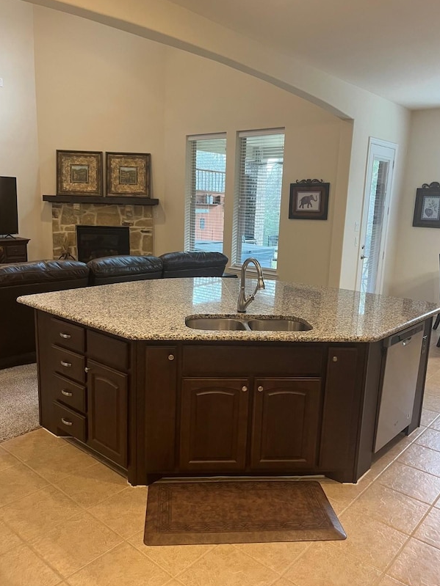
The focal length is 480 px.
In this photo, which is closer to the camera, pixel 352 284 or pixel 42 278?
pixel 42 278

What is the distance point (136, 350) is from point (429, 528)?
1.67 meters

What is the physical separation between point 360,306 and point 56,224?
571 centimetres

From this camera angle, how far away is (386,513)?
2419 mm

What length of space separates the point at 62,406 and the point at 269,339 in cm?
140

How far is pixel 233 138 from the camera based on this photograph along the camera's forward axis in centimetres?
653

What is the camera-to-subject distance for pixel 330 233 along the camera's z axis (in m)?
5.75

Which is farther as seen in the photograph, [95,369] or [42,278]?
[42,278]

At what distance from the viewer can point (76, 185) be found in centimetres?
742

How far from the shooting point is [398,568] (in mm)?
2051

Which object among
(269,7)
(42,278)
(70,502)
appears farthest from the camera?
(42,278)

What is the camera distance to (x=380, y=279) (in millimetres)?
6546

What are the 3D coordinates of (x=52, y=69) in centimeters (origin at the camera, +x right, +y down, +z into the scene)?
(-252, -337, 715)

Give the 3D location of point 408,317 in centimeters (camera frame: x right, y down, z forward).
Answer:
(110, 15, 278)

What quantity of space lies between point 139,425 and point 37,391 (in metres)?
1.54

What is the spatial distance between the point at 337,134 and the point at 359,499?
14.1 feet

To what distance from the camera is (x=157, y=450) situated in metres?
2.48

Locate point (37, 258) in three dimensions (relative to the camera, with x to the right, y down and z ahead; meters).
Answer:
(-2.89, -0.54, 7.51)

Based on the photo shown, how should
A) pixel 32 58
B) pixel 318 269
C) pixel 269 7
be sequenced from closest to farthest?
pixel 269 7
pixel 318 269
pixel 32 58

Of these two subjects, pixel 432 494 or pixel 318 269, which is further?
pixel 318 269

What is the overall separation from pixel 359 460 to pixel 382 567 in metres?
0.65

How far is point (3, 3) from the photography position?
6.72 meters

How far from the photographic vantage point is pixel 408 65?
441cm
